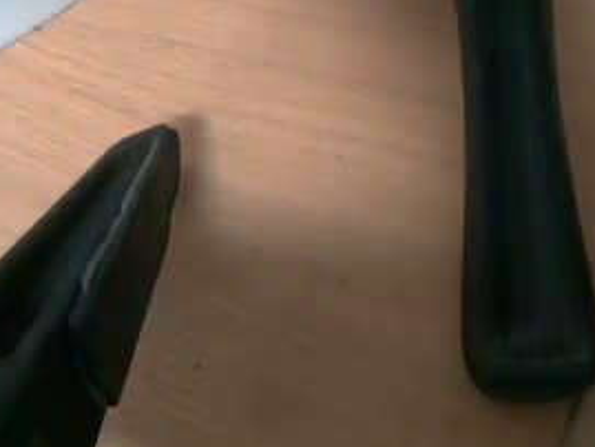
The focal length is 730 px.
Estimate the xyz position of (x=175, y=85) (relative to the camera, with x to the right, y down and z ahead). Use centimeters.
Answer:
(-2.3, -2.7, 14.4)

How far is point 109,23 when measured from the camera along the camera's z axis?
0.150m

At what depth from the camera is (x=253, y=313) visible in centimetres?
13.0

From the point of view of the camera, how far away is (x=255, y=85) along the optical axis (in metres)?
0.142

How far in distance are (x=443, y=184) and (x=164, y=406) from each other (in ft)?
0.200

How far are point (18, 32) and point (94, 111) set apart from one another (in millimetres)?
25

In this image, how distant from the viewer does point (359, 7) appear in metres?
0.143

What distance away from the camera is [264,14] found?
0.146m

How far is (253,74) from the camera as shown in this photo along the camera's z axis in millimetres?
143

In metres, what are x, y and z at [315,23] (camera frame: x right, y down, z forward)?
(0.004, -0.040, 0.144)

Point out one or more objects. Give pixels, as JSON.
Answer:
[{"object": "black utensil handle", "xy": [514, 98]}]

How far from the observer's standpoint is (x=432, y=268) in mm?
128

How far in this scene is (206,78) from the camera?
5.64 inches

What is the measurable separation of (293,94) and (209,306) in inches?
1.69

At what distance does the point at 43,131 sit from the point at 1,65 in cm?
1.8
